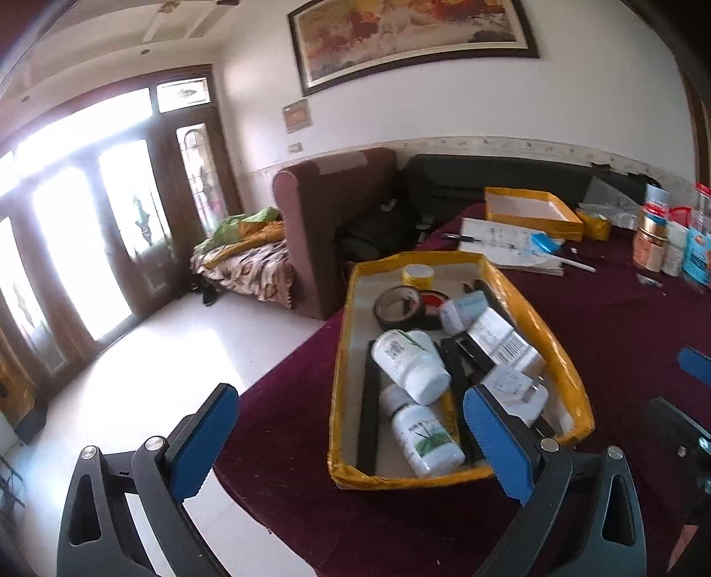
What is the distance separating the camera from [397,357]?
0.613 feet

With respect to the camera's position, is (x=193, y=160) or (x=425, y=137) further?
(x=193, y=160)

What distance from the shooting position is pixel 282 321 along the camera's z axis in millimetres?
1786

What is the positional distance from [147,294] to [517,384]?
304.8 cm

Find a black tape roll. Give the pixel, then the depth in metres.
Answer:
(398,306), 0.311 metres

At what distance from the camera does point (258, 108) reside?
7.098 ft

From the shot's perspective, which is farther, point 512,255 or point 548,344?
point 512,255

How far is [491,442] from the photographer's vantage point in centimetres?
7.8

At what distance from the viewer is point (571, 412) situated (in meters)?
0.146

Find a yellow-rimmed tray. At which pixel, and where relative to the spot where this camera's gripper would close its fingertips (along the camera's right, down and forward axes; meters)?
(540, 324), offset (0.178, -0.017, 0.080)

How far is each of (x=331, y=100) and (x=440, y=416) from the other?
2393mm

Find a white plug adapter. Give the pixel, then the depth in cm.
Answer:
[516,391], 15.8 cm

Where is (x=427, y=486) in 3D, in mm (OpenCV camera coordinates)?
(44, 104, 127)

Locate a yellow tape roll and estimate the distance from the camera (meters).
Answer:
(418, 275), 0.327 meters

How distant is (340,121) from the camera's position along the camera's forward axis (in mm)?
1855

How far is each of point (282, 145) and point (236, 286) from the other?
1.500 m

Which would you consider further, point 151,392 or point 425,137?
point 425,137

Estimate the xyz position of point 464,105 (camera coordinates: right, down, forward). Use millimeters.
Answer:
(737, -1303, 1298)

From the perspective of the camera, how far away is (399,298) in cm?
31.1

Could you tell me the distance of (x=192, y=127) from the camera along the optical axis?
2.189 meters

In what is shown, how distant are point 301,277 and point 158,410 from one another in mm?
1193
